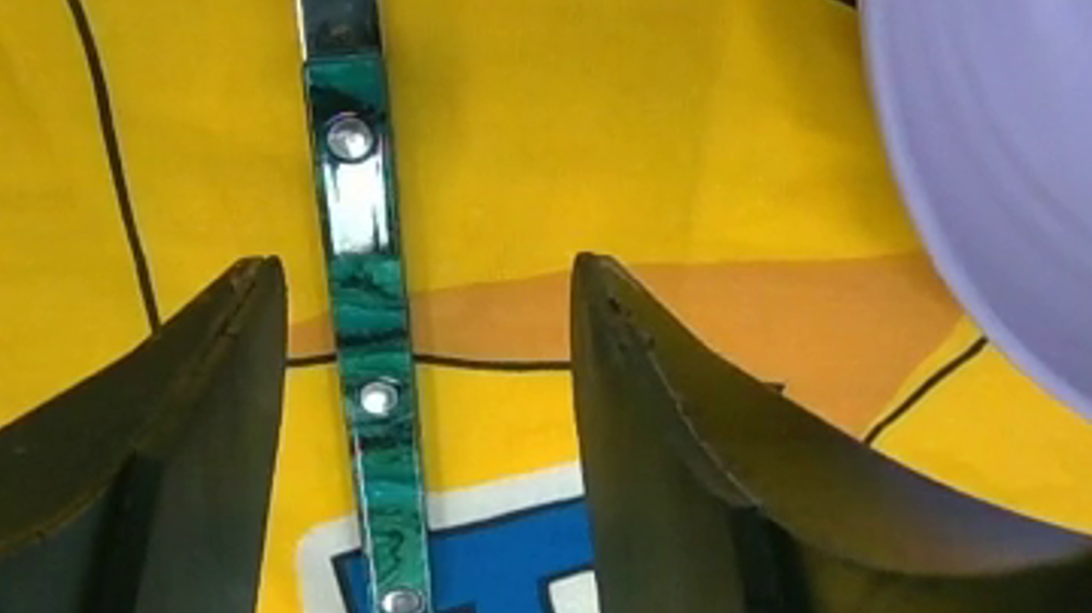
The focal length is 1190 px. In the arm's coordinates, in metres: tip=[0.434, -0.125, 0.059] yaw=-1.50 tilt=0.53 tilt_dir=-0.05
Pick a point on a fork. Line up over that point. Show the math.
Fork: pixel (341, 16)
Where the gripper would land: (412, 193)
Offset right in the image ≈ -0.009 m
Offset up in the image ≈ 0.028 m
Image right, in the arm's axes = (cos(yaw), sin(yaw)) = (cos(-1.50), sin(-1.50)) = (0.071, -0.997)
Image up, in the arm's axes = (-sin(yaw), cos(yaw)) = (0.997, 0.071)
Move = offset right × image right + offset up × image up = -0.009 × (0.071, -0.997) + 0.028 × (0.997, 0.071) = (0.027, 0.011) m
Goal = tip + move = (0.434, -0.125) + (0.027, 0.011) = (0.461, -0.114) m
Length of the move = √(0.027² + 0.011²) = 0.029 m
Already lined up (within 0.02 m)? 0.029 ≥ 0.02, so no
